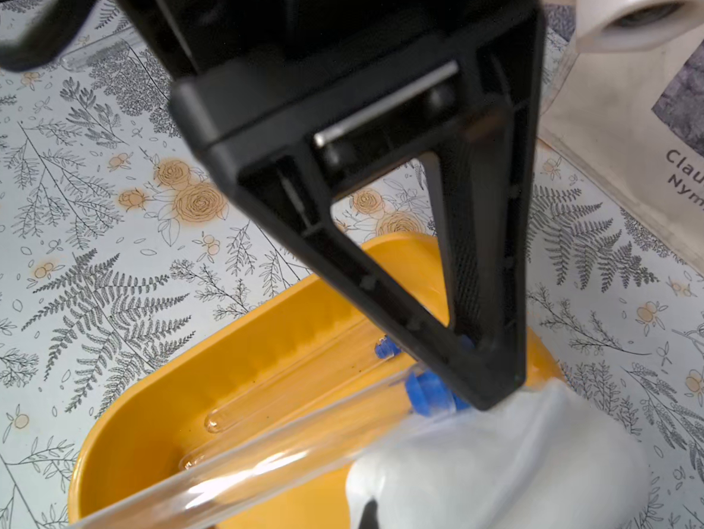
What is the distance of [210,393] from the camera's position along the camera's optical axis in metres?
0.256

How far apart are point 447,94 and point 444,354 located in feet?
0.163

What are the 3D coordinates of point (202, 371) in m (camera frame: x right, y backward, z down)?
(-0.085, -0.237, 0.059)

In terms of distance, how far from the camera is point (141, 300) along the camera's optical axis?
1.033 feet

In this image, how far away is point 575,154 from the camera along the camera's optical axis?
15.06 inches

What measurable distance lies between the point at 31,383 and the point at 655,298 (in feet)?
1.549

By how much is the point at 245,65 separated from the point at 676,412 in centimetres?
35.0

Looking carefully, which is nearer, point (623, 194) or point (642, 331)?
point (642, 331)

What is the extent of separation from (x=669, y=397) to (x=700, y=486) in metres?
0.057

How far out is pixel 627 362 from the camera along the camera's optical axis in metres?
0.286

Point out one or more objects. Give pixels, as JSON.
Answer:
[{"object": "clear test tube", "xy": [181, 500]}]

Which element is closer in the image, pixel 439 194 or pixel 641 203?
pixel 439 194

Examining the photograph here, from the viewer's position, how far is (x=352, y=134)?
0.069 metres

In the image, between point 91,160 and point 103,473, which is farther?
point 91,160

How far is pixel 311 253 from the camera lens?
7.2 centimetres

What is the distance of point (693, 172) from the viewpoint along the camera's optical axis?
31.0cm

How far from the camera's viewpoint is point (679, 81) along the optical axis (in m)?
0.293

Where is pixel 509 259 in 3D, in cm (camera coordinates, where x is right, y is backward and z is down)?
(3.6, -8.8, -0.1)
